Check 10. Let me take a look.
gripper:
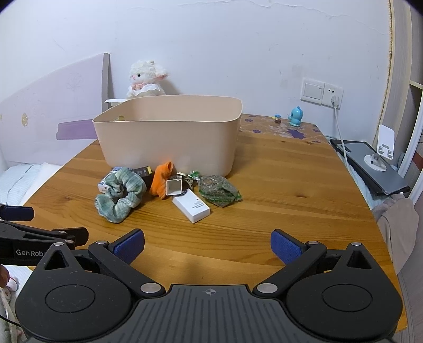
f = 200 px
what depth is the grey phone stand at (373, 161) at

52.3 cm

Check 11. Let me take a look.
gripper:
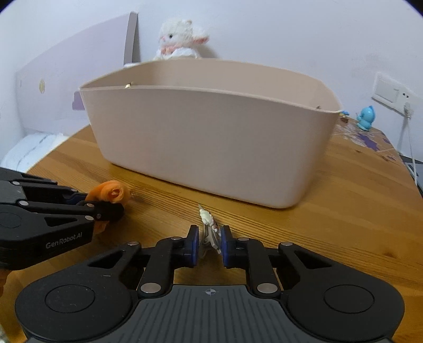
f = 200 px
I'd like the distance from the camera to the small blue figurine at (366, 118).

38.9 cm

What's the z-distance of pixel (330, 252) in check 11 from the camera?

16.6 cm

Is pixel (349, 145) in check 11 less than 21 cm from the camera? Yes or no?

no

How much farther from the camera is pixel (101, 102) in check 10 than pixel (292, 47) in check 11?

27.9 cm

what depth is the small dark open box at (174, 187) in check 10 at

30.8 cm

